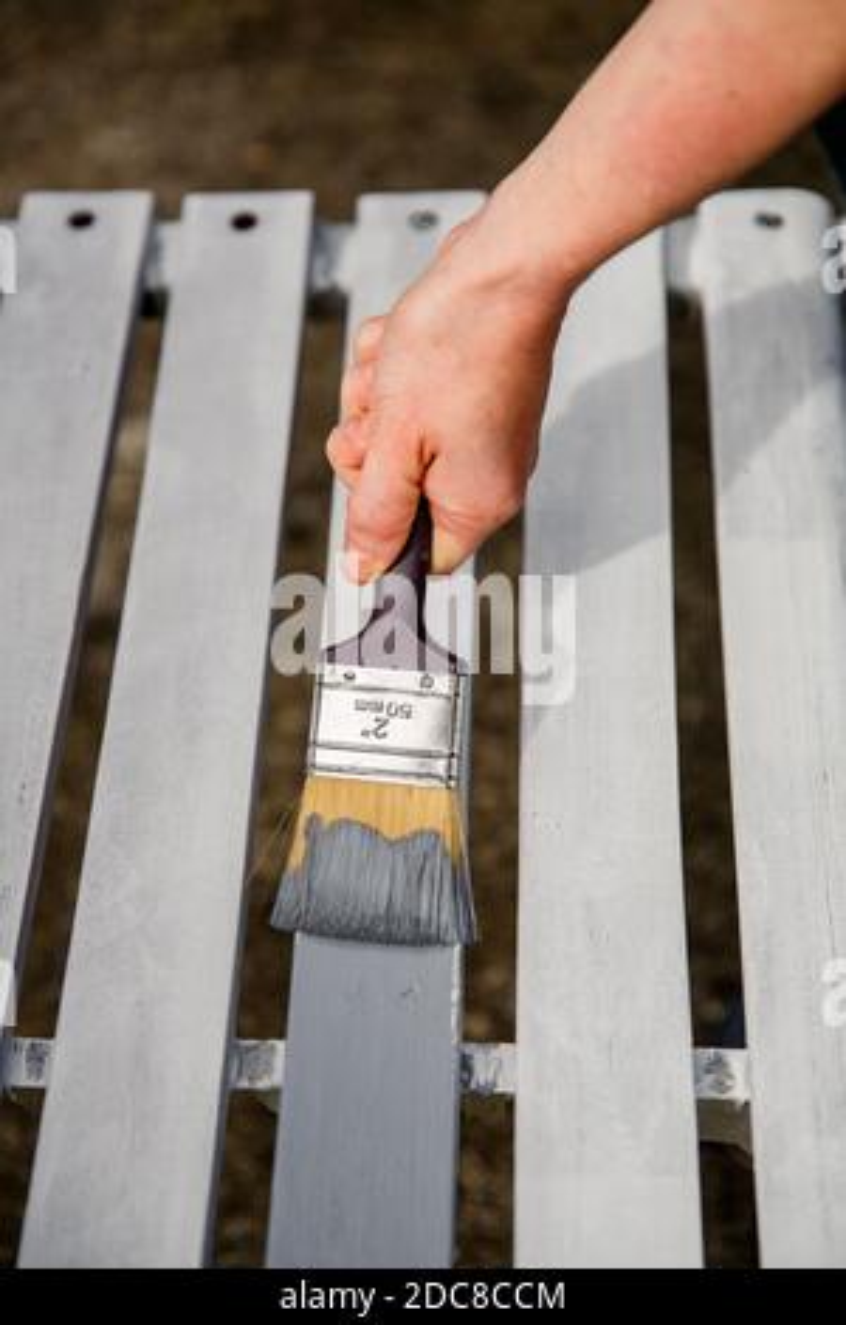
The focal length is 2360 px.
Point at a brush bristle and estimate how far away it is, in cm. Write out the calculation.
Pixel: (379, 864)
Endpoints: (291, 847), (469, 883)
Size in pixels = sqrt((469 - 291)^2 + (883 - 847)^2) = 182 px
Physical size ≈ 5.9 cm
Distance from the camera = focal length * physical size / size in pixels = 2360 * 5.9 / 182 = 76.5 cm
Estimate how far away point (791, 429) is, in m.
0.874
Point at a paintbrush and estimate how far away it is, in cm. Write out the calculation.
Pixel: (384, 779)
Endpoints: (373, 937), (424, 503)
Size in pixels = sqrt((424 - 373)^2 + (937 - 503)^2) = 437 px
Physical size ≈ 14.6 cm
Distance from the camera = focal length * physical size / size in pixels = 2360 * 14.6 / 437 = 78.8 cm
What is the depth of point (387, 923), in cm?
76.5
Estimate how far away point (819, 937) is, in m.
0.765
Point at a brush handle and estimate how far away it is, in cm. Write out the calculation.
Pixel: (399, 613)
Endpoints: (384, 666), (424, 497)
Size in pixels = sqrt((424 - 384)^2 + (666 - 497)^2) = 174 px
Physical size ≈ 5.9 cm
Distance from the camera = focal length * physical size / size in pixels = 2360 * 5.9 / 174 = 80.0 cm
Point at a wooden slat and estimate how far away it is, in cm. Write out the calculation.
Pixel: (176, 771)
Endpoints: (108, 1261), (252, 195)
Size in pixels = sqrt((252 - 108)^2 + (1261 - 195)^2) = 1076 px
Physical size ≈ 36.3 cm
Distance from the camera = focal length * physical size / size in pixels = 2360 * 36.3 / 1076 = 79.6 cm
